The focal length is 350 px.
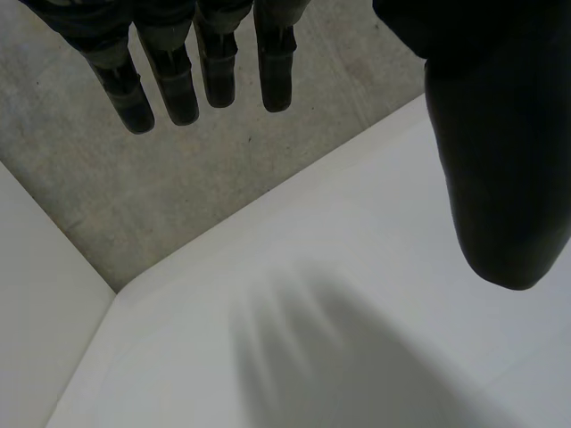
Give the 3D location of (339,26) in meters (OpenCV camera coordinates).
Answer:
(0.095, -0.343, 0.626)

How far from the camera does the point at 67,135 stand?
0.572 meters

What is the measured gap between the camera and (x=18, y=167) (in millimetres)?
568

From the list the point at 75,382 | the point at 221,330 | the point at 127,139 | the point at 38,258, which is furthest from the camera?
the point at 127,139

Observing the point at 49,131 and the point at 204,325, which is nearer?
the point at 204,325

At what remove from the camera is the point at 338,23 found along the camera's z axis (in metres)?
0.624

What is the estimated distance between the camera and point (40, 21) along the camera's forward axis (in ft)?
1.736

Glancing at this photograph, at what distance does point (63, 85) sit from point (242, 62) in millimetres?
289

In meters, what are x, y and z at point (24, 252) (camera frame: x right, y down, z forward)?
(-0.359, 0.049, 0.475)

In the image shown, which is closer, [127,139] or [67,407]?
[67,407]

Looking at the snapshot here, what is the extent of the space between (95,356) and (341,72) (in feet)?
1.952

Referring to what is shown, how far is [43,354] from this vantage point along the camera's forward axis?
1.302ft

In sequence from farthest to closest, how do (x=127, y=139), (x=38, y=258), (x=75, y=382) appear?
(x=127, y=139)
(x=38, y=258)
(x=75, y=382)

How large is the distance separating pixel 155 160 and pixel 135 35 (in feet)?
0.659

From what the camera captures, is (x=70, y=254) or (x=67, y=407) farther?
(x=70, y=254)

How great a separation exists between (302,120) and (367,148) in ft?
0.484

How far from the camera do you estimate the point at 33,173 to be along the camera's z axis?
1.885 ft

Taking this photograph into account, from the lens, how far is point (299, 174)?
2.149ft

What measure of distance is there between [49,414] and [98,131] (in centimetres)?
41.9

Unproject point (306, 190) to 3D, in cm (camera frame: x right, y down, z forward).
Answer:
(3.1, -4.1, 54.1)

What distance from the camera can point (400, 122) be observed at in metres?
0.594

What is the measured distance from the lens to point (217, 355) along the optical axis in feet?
0.924

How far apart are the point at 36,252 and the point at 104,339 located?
16.7cm
